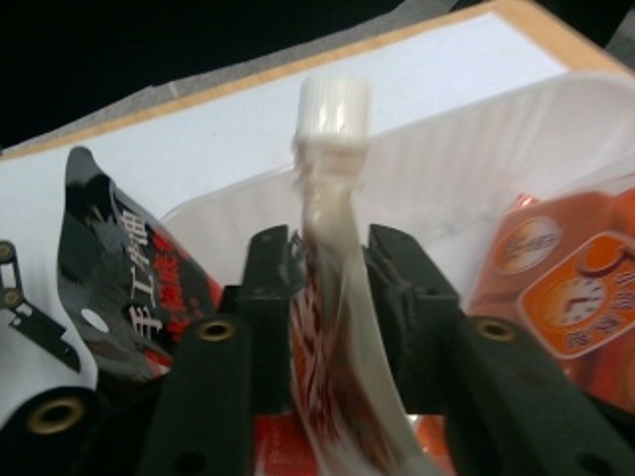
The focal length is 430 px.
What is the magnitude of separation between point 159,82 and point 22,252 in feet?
2.752

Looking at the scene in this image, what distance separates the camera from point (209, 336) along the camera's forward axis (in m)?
0.071

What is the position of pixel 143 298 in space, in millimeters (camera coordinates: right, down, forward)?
(-51, 18, 124)

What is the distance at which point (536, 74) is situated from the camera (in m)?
0.355

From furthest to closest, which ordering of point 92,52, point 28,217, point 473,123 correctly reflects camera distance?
point 92,52
point 28,217
point 473,123

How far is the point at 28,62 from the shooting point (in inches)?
29.59

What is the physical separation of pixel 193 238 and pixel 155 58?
901mm

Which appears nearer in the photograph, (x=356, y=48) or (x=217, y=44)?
(x=356, y=48)

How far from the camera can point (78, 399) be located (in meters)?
0.061

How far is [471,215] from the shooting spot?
0.272 m

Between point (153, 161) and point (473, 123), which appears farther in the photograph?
point (153, 161)

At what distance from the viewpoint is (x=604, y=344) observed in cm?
15.1

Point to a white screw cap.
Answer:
[334,110]

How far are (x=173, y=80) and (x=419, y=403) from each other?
110.2 centimetres

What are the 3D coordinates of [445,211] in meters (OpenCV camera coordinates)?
(0.076, -0.016, 0.262)

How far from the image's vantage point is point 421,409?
0.269 feet

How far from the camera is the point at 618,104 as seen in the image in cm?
21.3

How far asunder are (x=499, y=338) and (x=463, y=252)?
7.92 inches
